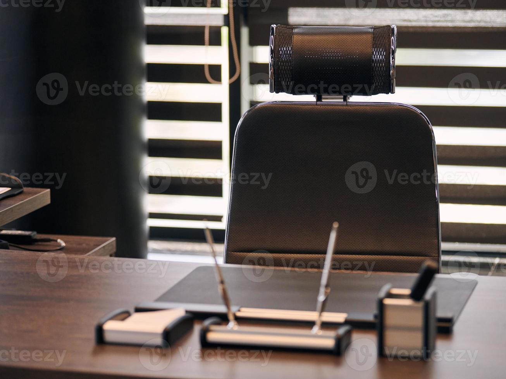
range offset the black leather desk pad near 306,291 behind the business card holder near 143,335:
27 cm
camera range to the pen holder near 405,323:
150 cm
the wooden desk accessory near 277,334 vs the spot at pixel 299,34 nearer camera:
the wooden desk accessory near 277,334
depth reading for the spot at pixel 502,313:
170 cm
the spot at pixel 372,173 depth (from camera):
226 cm
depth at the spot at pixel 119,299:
178 cm
